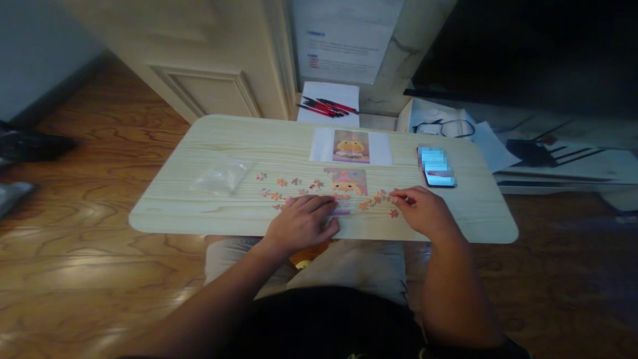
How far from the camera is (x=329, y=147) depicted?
17.95 inches

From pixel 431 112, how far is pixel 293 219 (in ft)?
2.84

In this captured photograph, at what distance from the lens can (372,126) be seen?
82.6 cm

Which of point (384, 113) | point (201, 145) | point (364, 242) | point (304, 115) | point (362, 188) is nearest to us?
point (362, 188)

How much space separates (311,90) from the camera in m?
0.66

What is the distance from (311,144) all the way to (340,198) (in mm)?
203

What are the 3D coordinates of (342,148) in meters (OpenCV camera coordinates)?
(0.061, -0.107, 0.455)

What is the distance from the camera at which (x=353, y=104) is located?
63.1 cm

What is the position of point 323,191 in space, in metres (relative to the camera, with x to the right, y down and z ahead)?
(0.011, 0.036, 0.389)

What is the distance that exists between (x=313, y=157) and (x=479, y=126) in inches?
32.58

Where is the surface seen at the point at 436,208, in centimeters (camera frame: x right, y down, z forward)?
(19.2, 6.3, 26.4)

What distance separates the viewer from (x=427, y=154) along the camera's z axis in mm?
448

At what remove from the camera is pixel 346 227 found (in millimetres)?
351

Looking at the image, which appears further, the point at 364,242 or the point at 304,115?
the point at 304,115

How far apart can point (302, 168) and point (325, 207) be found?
0.15m

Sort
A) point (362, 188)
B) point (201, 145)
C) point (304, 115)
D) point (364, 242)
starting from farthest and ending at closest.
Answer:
point (304, 115)
point (364, 242)
point (201, 145)
point (362, 188)

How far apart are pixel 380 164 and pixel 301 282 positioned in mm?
417

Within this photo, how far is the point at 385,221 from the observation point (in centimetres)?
35.3

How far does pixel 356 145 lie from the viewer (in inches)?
18.10

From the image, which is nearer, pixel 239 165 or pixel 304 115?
pixel 239 165

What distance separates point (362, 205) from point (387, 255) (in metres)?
0.24

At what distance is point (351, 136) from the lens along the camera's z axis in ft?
1.57

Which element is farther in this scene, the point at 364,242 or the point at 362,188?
the point at 364,242
